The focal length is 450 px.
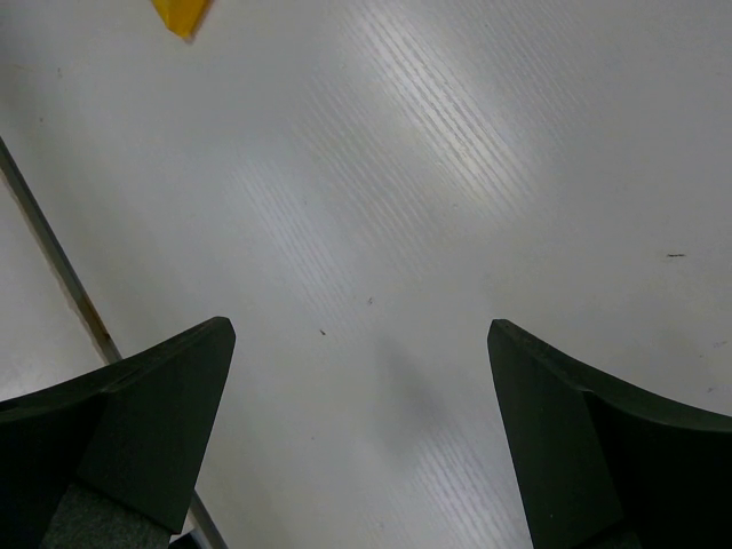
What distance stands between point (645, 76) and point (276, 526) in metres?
0.344

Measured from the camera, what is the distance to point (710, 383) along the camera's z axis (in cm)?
21.4

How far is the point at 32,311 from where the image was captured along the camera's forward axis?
0.361 meters

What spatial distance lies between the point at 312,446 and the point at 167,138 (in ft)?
0.762

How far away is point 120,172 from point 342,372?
8.73 inches

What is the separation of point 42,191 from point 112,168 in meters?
0.077

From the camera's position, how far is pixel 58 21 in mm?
341

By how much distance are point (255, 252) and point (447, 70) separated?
0.528 feet

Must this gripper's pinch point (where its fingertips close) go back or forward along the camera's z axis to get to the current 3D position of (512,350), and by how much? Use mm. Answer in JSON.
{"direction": "back", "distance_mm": 26}

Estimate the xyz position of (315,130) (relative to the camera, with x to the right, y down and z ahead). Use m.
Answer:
(-0.038, -0.086, 0.275)

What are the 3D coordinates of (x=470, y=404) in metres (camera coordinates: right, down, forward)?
(0.053, 0.075, 0.253)

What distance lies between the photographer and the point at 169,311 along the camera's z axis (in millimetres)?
320

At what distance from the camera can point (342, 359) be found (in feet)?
0.909

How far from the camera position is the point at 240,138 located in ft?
0.962

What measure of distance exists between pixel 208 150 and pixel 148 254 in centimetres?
9.0

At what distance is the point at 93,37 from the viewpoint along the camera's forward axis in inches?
13.01

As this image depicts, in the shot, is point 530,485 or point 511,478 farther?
point 511,478

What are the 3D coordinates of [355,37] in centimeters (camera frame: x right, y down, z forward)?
(-1.2, -13.8, 26.4)

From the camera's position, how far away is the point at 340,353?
0.277 meters

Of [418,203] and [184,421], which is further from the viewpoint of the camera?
[418,203]

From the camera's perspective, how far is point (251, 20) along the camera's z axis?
0.286 meters

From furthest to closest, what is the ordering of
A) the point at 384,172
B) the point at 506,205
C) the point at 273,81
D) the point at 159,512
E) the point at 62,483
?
the point at 273,81 → the point at 384,172 → the point at 506,205 → the point at 159,512 → the point at 62,483

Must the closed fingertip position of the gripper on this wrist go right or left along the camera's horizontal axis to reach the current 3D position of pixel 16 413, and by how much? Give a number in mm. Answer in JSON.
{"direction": "left", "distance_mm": 52}

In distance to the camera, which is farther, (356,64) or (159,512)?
(356,64)

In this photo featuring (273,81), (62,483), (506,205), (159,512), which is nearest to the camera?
(62,483)

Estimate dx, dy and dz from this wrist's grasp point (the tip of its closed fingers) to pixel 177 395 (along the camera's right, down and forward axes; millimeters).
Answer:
(-43, 12, -39)

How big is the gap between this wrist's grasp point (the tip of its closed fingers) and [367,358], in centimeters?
12.7
